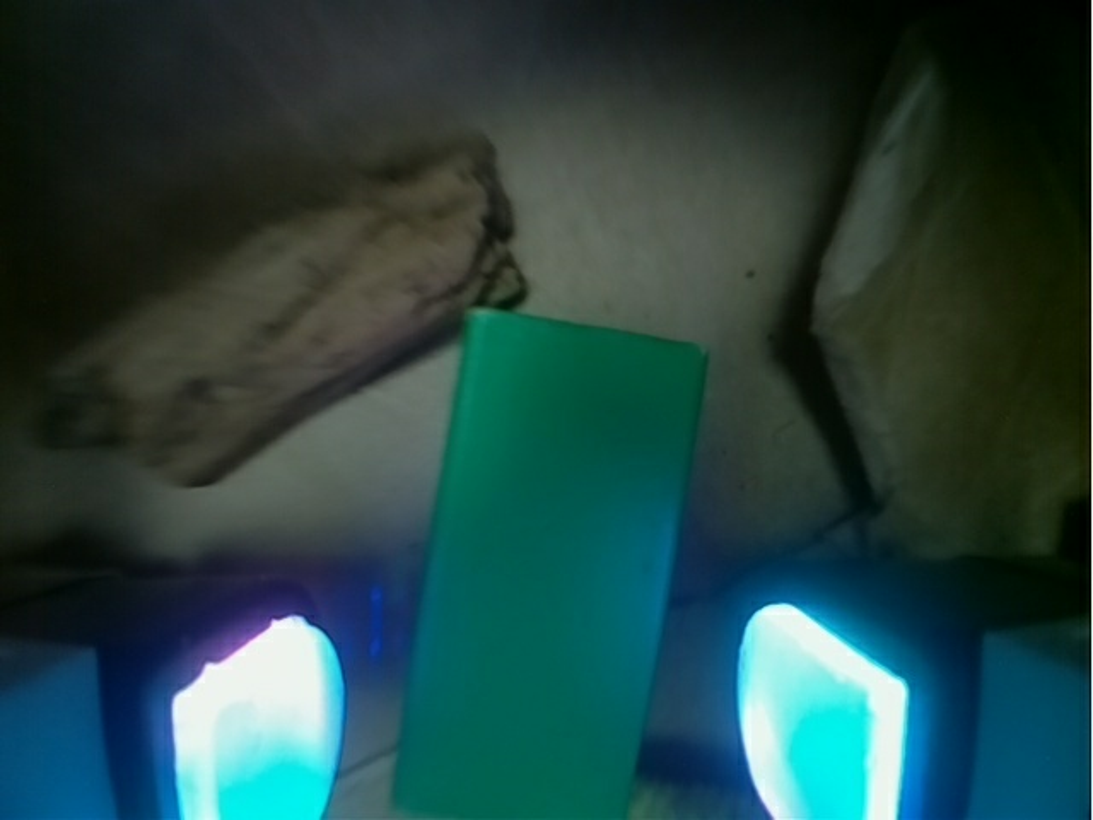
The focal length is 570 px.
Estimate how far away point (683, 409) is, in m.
0.07
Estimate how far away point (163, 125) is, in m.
0.07
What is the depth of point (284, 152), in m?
0.07
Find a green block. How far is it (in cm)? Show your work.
Location: (555, 566)
Edge pixels: (428, 557), (667, 598)
Span in the image = √((667 - 428)² + (598 - 557)²) = 242 px
Actual span ≈ 2.9 cm
Depth = focal length · actual span / span in the image = 570 · 2.9 / 242 = 6.8 cm
